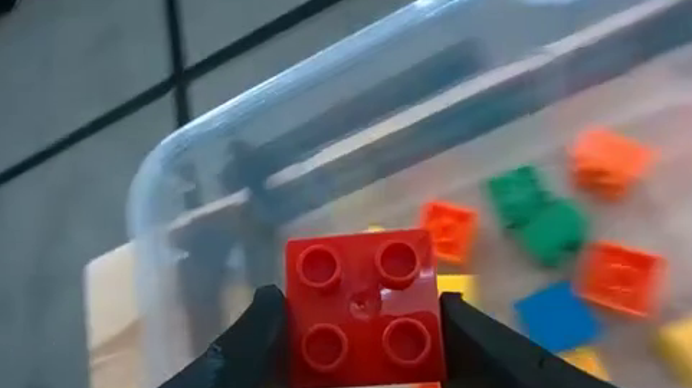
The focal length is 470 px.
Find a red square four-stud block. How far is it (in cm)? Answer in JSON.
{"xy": [363, 312], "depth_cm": 9.2}
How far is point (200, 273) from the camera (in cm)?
36.0
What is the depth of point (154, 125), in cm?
159.3
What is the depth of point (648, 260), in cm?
23.6
